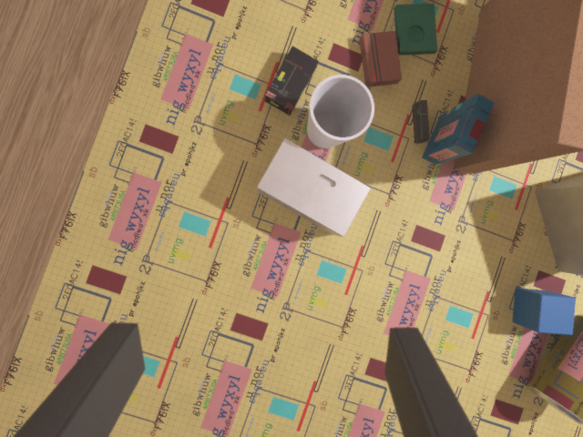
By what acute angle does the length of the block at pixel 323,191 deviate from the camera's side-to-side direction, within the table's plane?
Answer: approx. 29°
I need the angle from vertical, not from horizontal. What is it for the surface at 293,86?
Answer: approx. 90°
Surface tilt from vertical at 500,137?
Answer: approx. 0°
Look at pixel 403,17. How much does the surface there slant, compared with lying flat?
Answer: approx. 0°
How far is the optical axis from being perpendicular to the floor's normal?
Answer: approx. 85°
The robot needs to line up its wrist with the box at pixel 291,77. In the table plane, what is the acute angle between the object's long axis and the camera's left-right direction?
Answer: approx. 62°
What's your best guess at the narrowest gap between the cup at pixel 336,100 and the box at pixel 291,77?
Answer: approx. 2.2 cm
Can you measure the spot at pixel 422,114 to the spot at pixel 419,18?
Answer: approx. 12.9 cm
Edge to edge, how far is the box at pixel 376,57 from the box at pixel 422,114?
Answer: approx. 3.4 cm
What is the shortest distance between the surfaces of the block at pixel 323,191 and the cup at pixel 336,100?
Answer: approx. 1.9 cm
